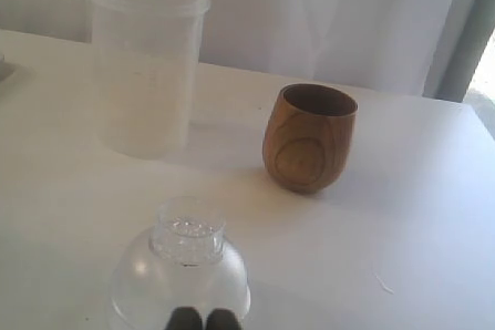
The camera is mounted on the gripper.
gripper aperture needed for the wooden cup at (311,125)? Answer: Approx. 7.0 centimeters.
